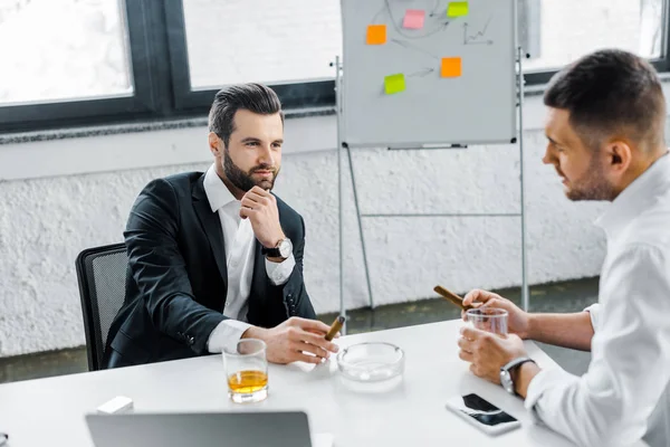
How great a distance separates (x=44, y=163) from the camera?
3061 millimetres

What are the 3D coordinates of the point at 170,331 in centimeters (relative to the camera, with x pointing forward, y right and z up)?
(166, -35, -23)

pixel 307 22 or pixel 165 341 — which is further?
pixel 307 22

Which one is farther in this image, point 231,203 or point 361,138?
point 361,138

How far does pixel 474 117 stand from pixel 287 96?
2.77 ft

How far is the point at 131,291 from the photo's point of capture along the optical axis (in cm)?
183

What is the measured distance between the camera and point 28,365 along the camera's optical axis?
3.12m

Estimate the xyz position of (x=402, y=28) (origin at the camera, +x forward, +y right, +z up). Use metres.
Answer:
(2.93, 0.26, 0.74)

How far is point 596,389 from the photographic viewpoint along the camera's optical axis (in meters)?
1.13

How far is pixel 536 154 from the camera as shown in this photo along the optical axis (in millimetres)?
3654

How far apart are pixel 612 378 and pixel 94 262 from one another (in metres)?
1.18

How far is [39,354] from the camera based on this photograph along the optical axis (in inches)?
127

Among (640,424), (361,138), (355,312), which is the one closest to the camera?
(640,424)

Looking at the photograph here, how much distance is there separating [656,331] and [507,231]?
2616 mm

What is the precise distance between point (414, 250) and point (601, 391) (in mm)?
2473

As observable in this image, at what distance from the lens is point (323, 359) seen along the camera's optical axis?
56.9 inches

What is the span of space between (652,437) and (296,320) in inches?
25.9

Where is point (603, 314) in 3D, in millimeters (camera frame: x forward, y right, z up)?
(1158, 401, -136)

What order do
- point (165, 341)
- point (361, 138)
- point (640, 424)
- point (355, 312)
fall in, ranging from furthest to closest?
point (355, 312) > point (361, 138) > point (165, 341) > point (640, 424)

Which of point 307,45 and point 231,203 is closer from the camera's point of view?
point 231,203

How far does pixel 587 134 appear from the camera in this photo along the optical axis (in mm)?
1234

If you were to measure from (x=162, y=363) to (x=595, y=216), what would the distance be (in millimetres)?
2821

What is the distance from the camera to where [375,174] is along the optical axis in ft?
11.4
